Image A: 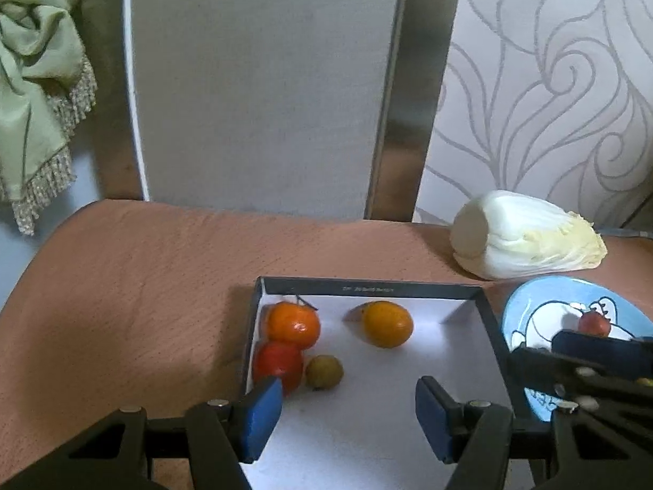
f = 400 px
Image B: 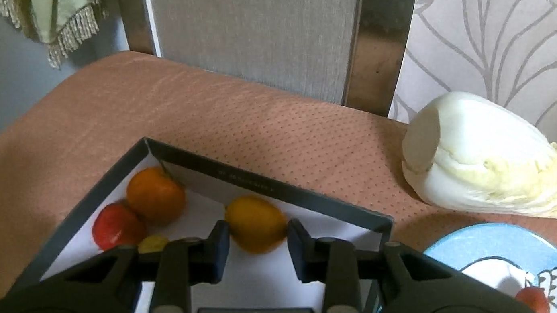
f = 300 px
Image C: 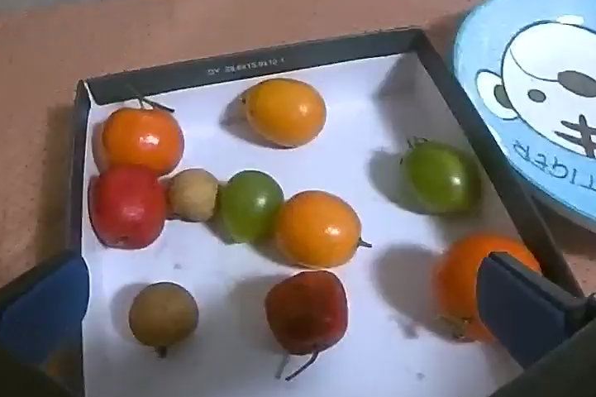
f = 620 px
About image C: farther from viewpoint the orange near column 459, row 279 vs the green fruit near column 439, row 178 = the green fruit
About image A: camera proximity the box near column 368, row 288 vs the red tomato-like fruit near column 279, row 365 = the red tomato-like fruit
